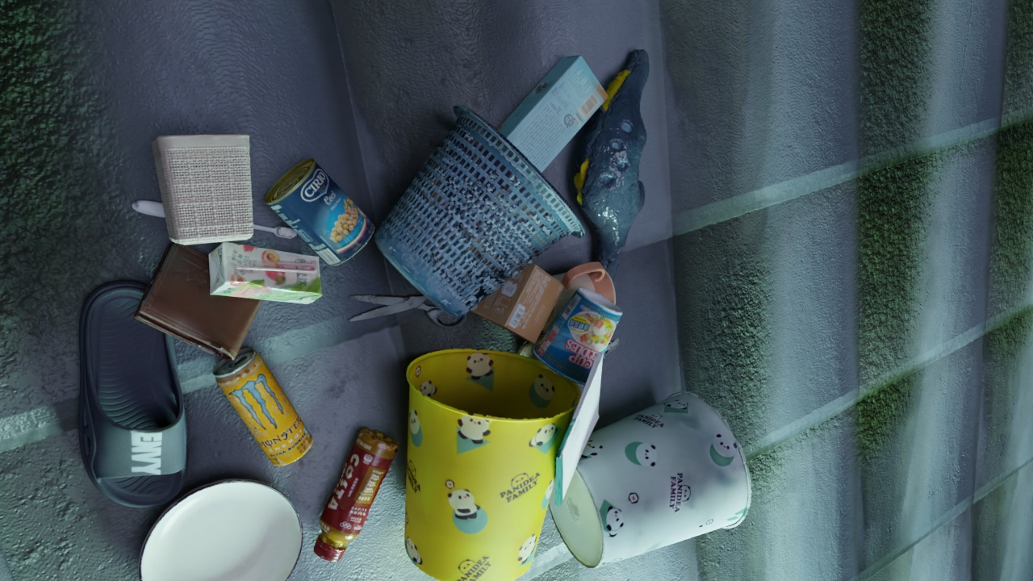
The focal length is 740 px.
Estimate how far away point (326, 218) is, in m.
0.845
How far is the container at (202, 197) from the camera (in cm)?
79.8
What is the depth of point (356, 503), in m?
0.964
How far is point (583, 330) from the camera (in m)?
0.969
